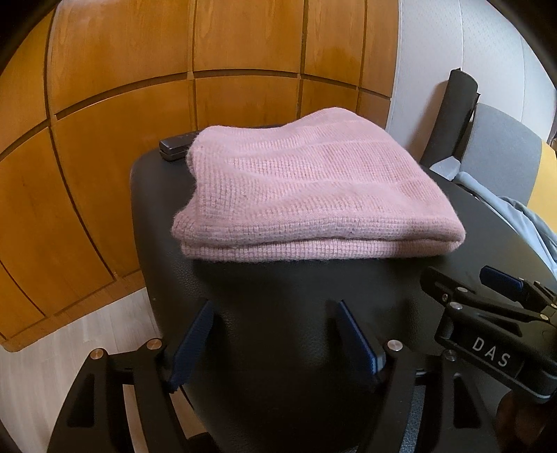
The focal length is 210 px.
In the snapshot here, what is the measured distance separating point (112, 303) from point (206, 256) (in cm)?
88.2

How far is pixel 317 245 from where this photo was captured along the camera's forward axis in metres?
0.130

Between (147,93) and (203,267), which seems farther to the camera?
(147,93)

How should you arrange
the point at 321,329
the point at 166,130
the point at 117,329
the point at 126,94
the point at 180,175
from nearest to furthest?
the point at 321,329 < the point at 180,175 < the point at 126,94 < the point at 166,130 < the point at 117,329

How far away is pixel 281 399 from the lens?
85 mm

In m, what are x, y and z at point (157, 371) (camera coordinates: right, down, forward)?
(-0.039, 0.043, 0.054)

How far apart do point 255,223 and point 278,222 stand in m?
0.012

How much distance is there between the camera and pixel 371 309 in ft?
0.397

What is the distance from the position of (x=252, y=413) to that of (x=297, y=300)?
0.070 metres

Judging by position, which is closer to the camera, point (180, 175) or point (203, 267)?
point (203, 267)

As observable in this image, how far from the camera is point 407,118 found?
0.961 meters

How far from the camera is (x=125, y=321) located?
0.641 m

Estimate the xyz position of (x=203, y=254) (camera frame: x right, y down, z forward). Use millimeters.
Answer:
(-43, 7, 125)

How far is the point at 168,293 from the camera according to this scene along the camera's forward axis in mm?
121

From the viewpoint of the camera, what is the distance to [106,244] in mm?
569

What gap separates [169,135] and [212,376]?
0.642 m

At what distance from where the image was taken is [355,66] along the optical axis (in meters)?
0.659

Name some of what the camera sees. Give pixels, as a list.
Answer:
- folded pink sweater (306, 199)
